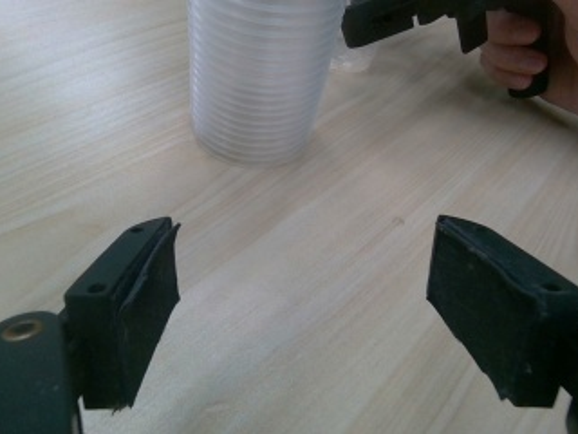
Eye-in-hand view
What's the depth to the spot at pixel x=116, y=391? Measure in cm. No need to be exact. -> 7 cm
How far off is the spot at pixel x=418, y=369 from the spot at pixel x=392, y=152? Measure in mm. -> 129 mm
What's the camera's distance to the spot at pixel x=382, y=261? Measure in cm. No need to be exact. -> 19 cm
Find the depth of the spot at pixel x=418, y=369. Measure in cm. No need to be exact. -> 16 cm
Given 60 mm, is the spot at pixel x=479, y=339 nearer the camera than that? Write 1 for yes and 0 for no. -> 0
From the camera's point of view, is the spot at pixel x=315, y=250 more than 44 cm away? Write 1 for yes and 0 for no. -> 0
